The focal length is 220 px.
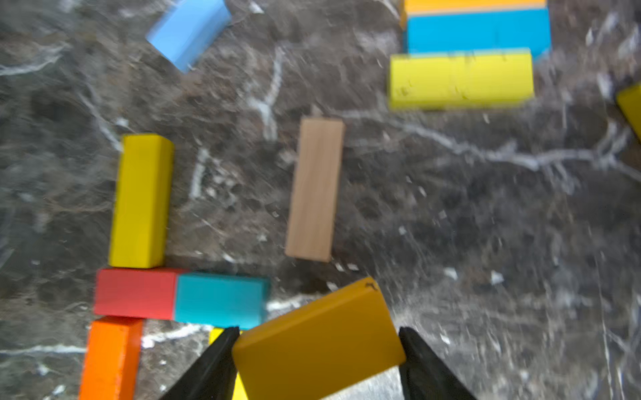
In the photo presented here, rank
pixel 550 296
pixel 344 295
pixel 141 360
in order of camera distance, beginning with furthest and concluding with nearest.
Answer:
pixel 141 360, pixel 550 296, pixel 344 295

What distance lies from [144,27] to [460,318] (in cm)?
32.6

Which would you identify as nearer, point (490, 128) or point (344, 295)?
point (344, 295)

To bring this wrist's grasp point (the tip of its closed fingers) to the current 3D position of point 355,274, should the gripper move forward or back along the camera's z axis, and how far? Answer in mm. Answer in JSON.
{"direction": "forward", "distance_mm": 62}

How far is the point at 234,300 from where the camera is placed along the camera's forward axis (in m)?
0.148

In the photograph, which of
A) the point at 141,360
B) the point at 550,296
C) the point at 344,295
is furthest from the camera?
the point at 141,360

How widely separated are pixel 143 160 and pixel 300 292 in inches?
5.73

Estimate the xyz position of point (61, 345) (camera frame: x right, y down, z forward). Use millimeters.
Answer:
(-197, 100, 173)

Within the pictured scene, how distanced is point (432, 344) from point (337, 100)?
17.3 cm

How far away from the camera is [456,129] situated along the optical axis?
16.1 cm

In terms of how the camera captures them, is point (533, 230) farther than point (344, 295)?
Yes

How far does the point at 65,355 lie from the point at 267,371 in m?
0.202

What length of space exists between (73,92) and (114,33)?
5.9 cm

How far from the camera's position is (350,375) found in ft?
0.270

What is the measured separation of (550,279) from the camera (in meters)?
0.145

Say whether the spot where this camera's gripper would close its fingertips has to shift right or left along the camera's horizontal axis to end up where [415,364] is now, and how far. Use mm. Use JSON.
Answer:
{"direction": "right", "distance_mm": 33}

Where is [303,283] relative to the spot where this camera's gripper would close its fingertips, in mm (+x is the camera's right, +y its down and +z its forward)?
(-10, 1, 65)

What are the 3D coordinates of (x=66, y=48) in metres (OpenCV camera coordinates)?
(-0.222, -0.130, 0.200)

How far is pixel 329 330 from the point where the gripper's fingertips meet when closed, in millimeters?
16

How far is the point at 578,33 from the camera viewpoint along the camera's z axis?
0.160 metres

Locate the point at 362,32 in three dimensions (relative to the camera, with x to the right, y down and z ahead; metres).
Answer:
(0.035, -0.125, 0.174)

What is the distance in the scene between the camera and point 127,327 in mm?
155

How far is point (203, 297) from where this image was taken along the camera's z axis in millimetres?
150

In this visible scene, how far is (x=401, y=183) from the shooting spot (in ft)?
0.527

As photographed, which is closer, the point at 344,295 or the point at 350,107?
the point at 344,295

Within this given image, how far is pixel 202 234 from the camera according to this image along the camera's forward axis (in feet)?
0.560

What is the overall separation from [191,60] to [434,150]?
0.201 metres
